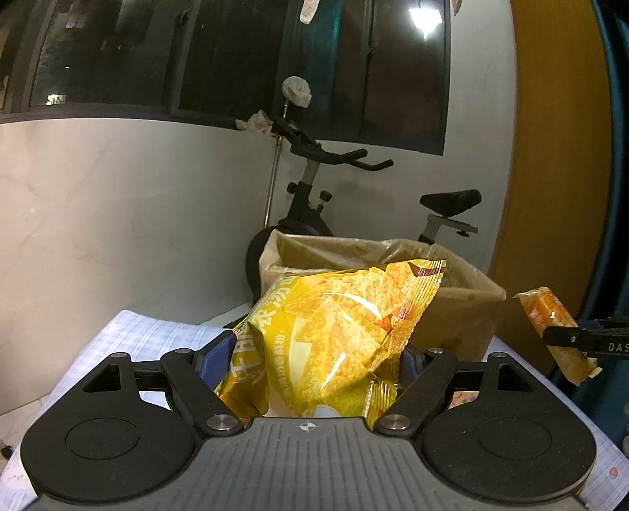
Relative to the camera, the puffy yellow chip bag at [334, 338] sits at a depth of 116 millimetres.
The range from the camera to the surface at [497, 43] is 845 millimetres.
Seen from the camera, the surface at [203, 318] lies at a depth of 1404 millimetres.
